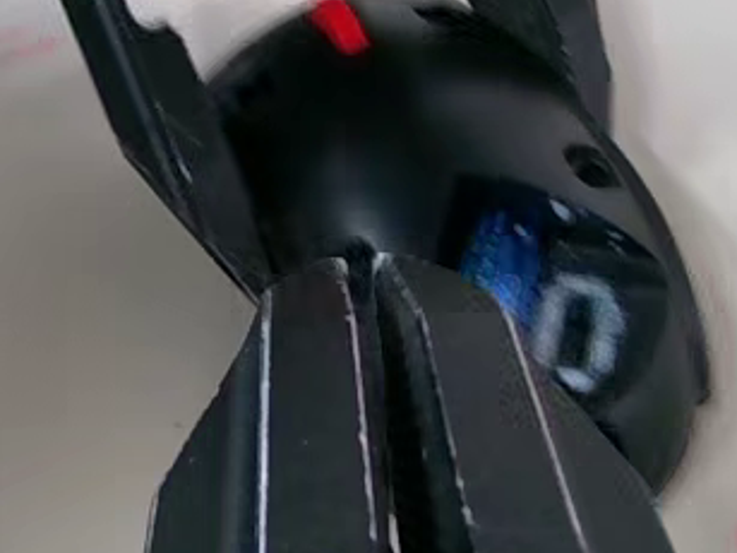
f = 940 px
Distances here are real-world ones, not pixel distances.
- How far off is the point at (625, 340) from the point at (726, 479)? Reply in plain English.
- Straight line: 2.8cm.
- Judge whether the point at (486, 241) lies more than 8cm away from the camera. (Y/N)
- Y
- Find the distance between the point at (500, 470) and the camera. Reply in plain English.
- That's 6.4cm.
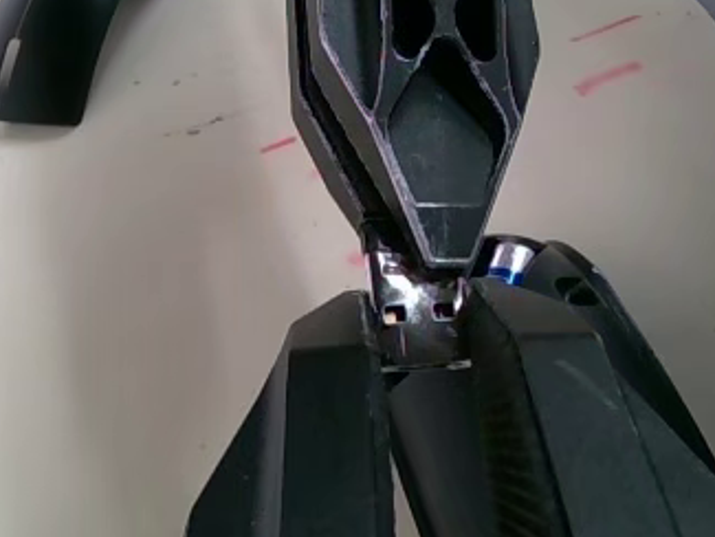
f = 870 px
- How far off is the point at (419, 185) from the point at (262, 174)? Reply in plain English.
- Straight line: 15.8cm.
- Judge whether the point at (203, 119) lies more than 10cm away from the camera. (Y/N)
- Y
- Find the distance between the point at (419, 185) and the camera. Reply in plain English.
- That's 10.6cm.
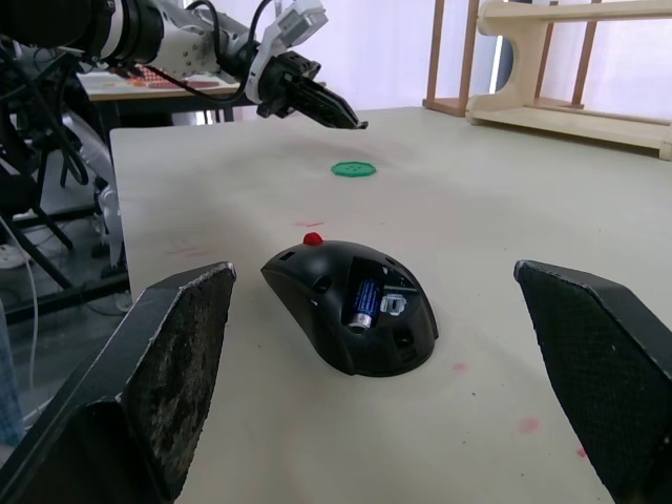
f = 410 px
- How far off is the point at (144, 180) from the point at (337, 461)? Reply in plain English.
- Straight line: 37.0cm.
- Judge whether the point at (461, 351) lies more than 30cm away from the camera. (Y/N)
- N
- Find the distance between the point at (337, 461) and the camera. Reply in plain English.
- That's 14.0cm.
